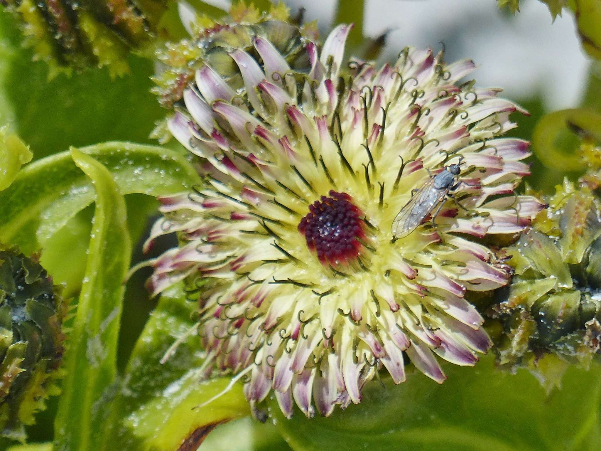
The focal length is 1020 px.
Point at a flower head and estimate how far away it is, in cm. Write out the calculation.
Pixel: (338, 217)
Edge pixels: (245, 391), (431, 52)
Size in pixels = √((431 - 245)² + (391 - 52)²) = 387 px
Actual size ≈ 3.1 cm
Depth = focal length · actual size / size in pixels = 1020 · 3.1 / 387 = 8.2 cm
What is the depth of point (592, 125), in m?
0.09
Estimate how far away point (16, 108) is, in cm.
10.1
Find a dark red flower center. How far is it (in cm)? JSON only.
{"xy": [333, 228], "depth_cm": 8.0}
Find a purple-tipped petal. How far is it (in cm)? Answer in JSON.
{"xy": [250, 76], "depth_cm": 8.1}
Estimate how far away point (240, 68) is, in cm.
8.1
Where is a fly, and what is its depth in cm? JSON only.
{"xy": [426, 201], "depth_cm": 7.5}
